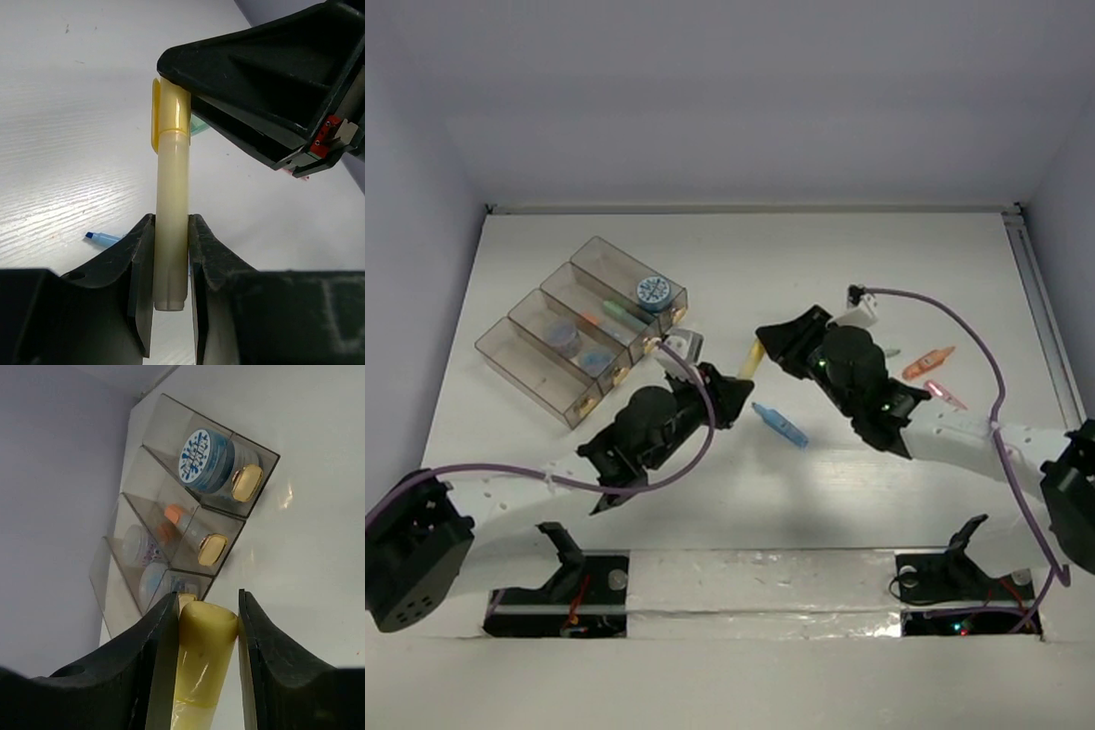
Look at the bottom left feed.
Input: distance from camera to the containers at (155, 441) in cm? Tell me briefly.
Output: The containers at (155, 441) has a depth from the camera of 53.8 centimeters.
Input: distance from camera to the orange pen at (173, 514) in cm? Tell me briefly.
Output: The orange pen at (173, 514) has a depth from the camera of 51.8 centimeters.
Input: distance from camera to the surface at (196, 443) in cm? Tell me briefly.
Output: The surface at (196, 443) has a depth from the camera of 38.8 centimeters.
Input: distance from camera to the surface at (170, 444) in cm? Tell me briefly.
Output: The surface at (170, 444) has a depth from the camera of 54.0 centimeters.
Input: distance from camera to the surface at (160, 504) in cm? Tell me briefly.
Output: The surface at (160, 504) has a depth from the camera of 58.7 centimeters.
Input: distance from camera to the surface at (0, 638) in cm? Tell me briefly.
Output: The surface at (0, 638) has a depth from the camera of 63.9 centimeters.
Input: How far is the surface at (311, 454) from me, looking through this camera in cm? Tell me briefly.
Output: The camera sees the surface at (311, 454) at a depth of 34.5 centimeters.
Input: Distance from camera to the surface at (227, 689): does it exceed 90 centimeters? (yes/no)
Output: No
